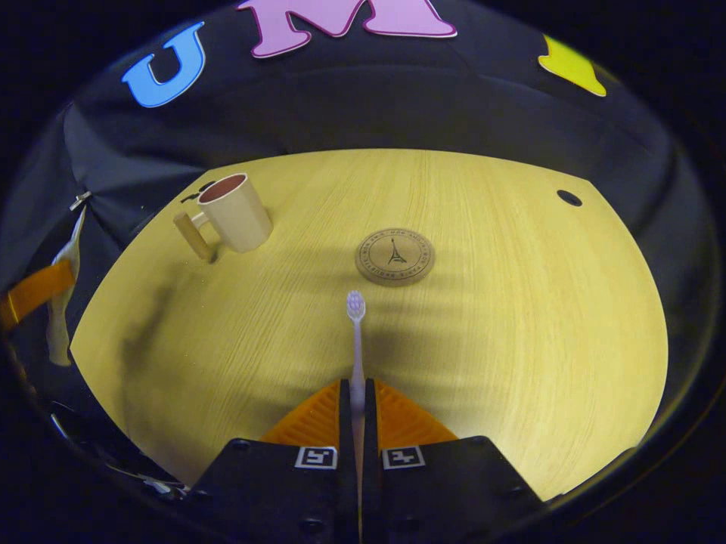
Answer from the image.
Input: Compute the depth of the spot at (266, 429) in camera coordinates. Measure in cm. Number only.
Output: 16.5
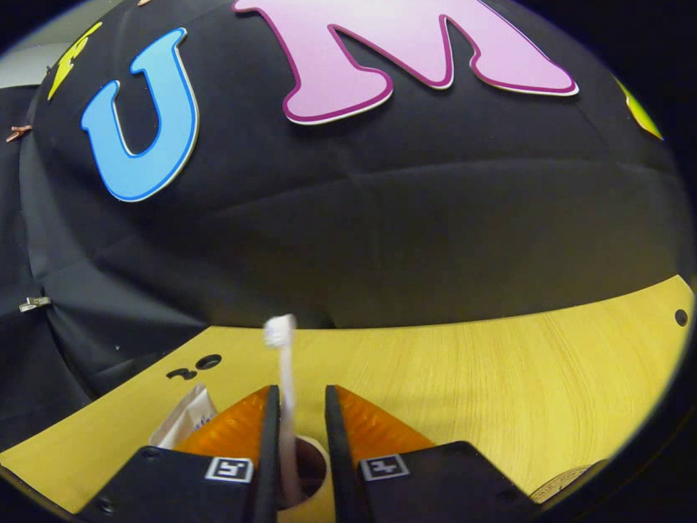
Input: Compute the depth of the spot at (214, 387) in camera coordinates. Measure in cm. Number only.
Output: 29.8
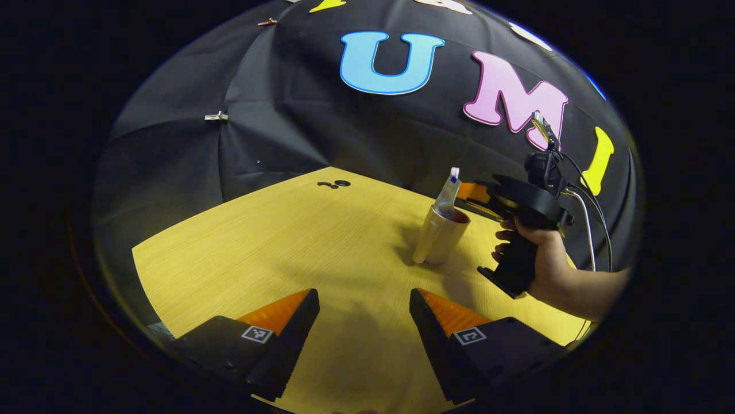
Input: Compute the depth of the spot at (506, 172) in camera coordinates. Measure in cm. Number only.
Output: 42.5
